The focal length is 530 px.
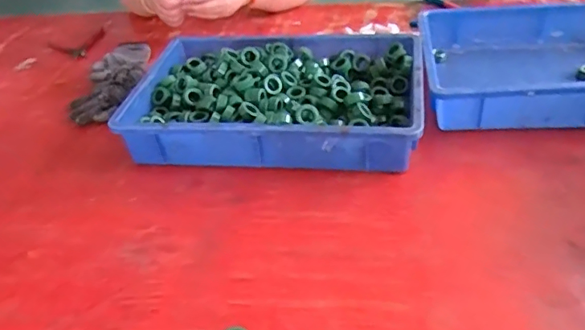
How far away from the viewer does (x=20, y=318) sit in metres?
0.580

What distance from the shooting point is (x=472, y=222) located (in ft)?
2.040

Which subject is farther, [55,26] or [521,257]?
[55,26]

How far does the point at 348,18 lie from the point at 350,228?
0.645 m

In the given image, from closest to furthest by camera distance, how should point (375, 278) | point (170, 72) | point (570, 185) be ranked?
point (375, 278)
point (570, 185)
point (170, 72)

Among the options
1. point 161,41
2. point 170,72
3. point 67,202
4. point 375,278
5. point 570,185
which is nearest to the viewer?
point 375,278

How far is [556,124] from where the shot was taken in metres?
0.740

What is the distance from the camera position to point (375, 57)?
0.889m

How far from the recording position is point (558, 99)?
0.719 metres

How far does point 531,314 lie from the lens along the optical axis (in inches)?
20.64

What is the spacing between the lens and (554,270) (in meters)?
0.564

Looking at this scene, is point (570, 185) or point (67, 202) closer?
point (570, 185)

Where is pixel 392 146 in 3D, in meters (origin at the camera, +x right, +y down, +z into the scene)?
(0.129, -0.023, 0.682)

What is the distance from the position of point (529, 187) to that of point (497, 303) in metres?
0.192

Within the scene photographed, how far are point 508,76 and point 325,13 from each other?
459mm

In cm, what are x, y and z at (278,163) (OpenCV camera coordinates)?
(-2.0, -0.2, 73.7)

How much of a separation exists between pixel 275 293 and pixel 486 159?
13.70 inches

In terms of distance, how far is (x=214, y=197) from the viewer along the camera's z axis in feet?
2.266

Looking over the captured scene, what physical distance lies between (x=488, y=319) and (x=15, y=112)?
86.2 cm

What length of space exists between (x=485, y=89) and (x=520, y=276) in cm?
27.1

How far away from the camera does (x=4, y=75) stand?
107.5cm

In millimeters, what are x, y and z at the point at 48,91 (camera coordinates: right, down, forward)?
(-472, -142, 1021)

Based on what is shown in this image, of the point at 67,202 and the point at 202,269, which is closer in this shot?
the point at 202,269
